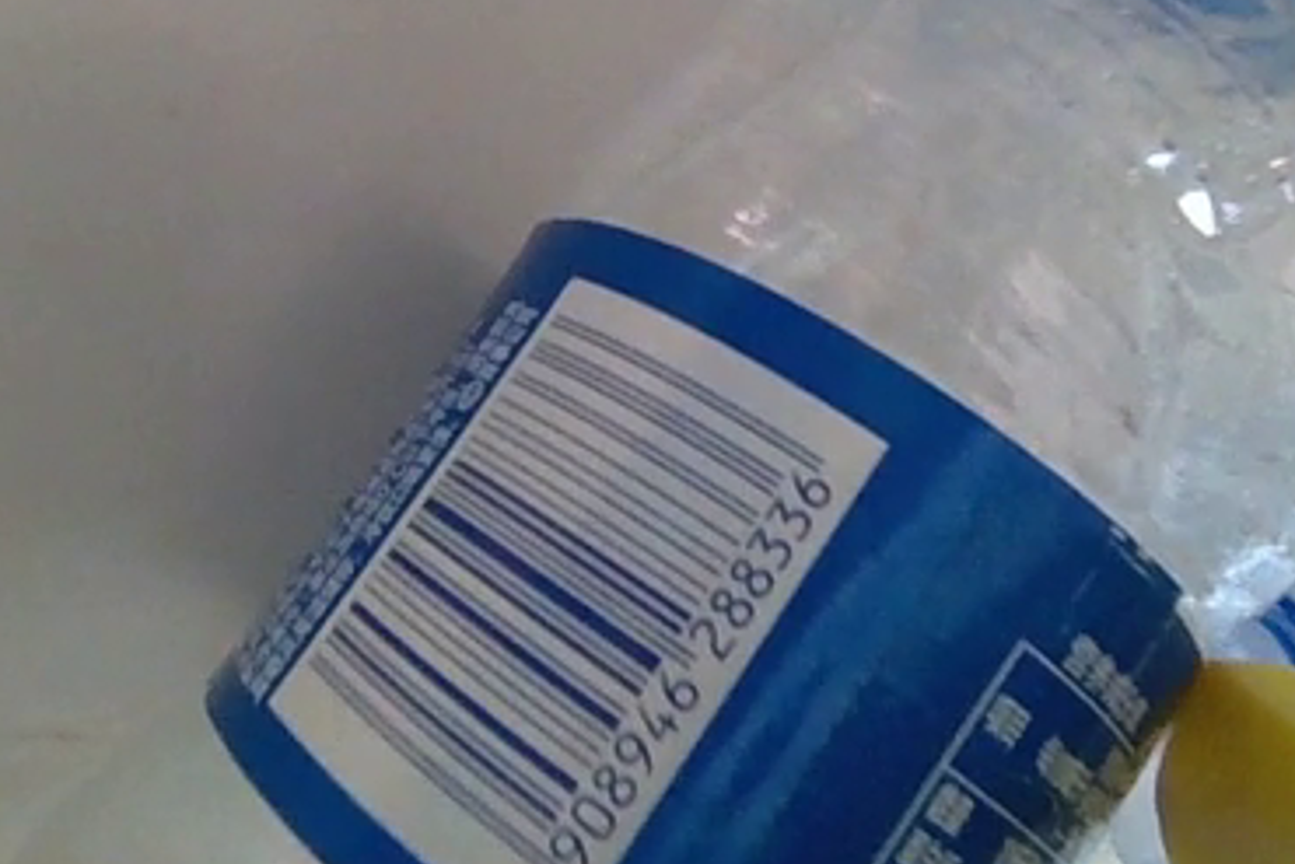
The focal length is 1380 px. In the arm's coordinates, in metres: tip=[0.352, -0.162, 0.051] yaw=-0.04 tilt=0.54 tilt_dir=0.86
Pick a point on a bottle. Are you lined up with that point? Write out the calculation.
Bottle: at (803, 554)
Where the gripper would land: (546, 747)
Error right in the picture ≈ 0.005 m
Error up in the picture ≈ 0.018 m
Picture right, in the arm's axes = (cos(yaw), sin(yaw)) = (cos(-0.04), sin(-0.04)) = (0.999, -0.040)
Picture up, in the arm's axes = (-sin(yaw), cos(yaw)) = (0.040, 0.999)
Move = error right * picture right + error up * picture up = 0.005 * (0.999, -0.040) + 0.018 * (0.040, 0.999) = (0.006, 0.018) m
New position = tip + move = (0.352, -0.162) + (0.006, 0.018) = (0.358, -0.144) m
Distance to move = sqrt(0.006^2 + 0.018^2) = 0.019 m
Lined up (within 0.02 m)? 0.019 < 0.02, so yes
